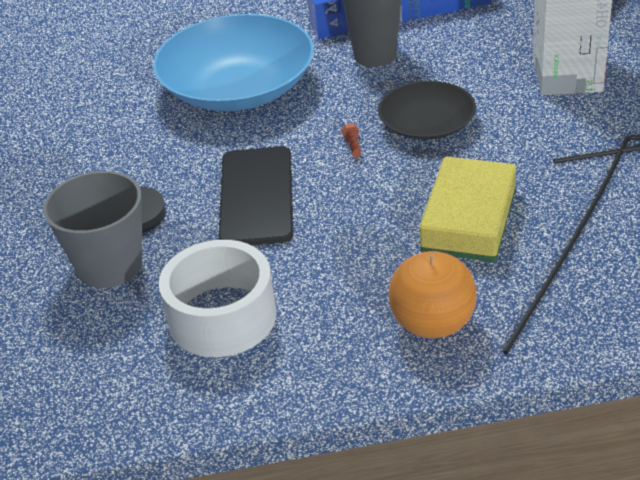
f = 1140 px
Estimate the camera's range to the cup @ x=95, y=209. (in cm) Digits only.
104.5
whats closer to the camera the spot at pixel x=312, y=26 or the phone @ x=256, y=196
phone @ x=256, y=196
What depth would a depth sensor at the camera report for the sponge @ x=468, y=209, in cm? Digits only.
101.6
Along the viewing direction, how far away is the bolt @ x=352, y=139, in cm? Digits only.
114.4
Tell me the distance from the viewpoint to the spot at pixel x=585, y=220. (in cm) Digits only.
103.3
